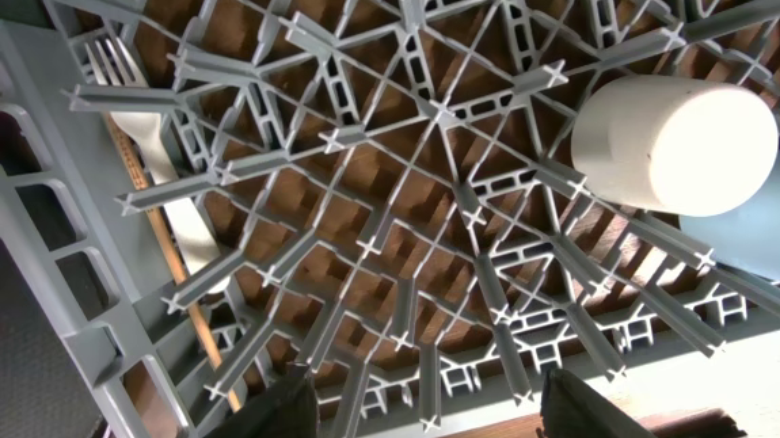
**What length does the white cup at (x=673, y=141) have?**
10 cm

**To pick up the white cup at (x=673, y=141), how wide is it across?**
6 cm

